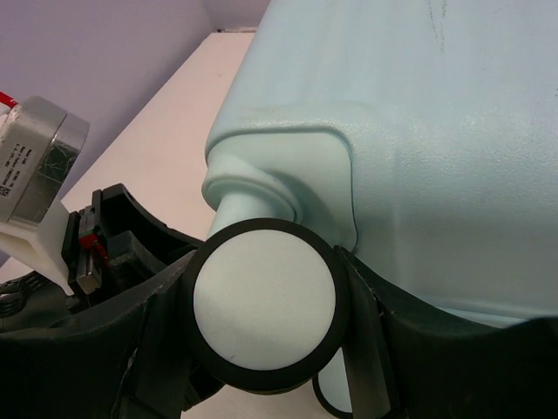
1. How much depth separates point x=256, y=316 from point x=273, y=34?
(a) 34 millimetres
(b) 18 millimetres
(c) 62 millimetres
(c) 62 millimetres
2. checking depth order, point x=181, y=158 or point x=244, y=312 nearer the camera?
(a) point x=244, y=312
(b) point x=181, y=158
(a) point x=244, y=312
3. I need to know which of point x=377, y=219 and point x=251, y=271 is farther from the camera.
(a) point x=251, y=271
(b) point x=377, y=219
(b) point x=377, y=219
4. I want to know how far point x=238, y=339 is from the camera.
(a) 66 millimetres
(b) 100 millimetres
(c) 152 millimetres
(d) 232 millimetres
(b) 100 millimetres
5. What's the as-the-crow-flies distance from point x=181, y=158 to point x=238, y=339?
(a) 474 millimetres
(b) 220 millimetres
(a) 474 millimetres
